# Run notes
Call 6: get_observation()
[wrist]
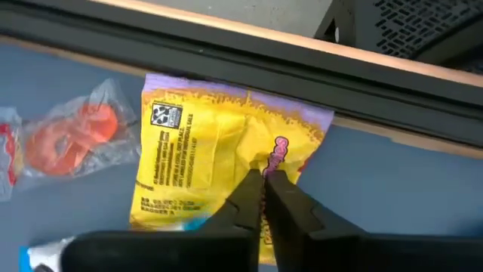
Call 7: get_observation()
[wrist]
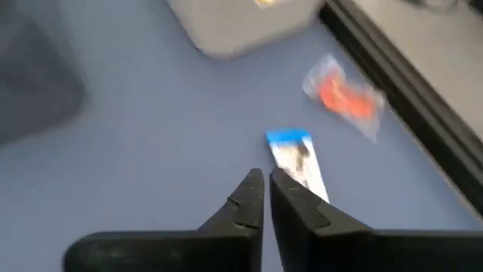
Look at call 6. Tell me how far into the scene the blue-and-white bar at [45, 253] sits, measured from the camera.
109 mm.

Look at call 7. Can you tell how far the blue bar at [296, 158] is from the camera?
175 mm.

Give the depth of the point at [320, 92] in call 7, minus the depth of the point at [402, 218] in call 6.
96 mm.

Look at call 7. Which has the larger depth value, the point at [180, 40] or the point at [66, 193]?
The point at [180, 40].

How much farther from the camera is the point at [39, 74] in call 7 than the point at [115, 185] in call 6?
73 mm.

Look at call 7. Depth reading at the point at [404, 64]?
205 mm.

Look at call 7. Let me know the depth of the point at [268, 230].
159 mm.

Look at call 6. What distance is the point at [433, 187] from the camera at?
100 mm.

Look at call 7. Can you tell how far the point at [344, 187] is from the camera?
176 mm.

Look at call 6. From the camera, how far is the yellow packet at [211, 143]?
100 mm.

